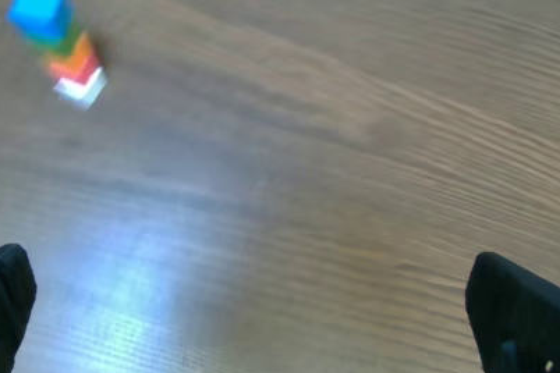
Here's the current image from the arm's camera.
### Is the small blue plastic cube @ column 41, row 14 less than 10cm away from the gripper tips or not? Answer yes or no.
no

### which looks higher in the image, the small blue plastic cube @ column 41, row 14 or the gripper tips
the small blue plastic cube @ column 41, row 14

